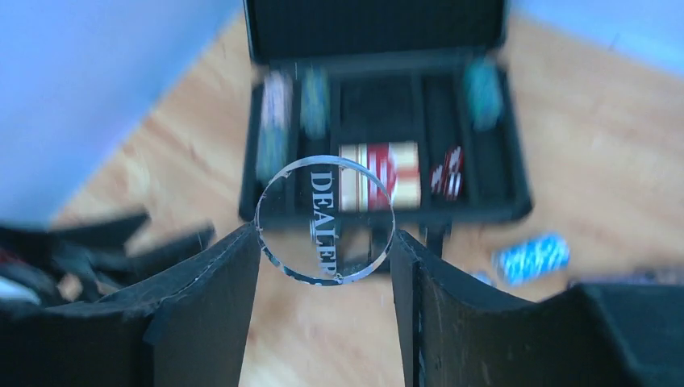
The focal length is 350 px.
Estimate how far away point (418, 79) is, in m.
0.440
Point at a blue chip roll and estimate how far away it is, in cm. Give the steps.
Position in the image: (523, 262)
Edges: (525, 242), (538, 277)
Size in the image = √((538 - 525)² + (277 - 242)²) = 37 px
Physical size ≈ 3.9 cm
Distance = focal length × physical size / size in the image = 350 × 3.9 / 37 = 36.9 cm
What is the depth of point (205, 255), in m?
0.106
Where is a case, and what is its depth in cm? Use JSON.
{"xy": [395, 47], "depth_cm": 45.6}
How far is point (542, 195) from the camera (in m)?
0.424
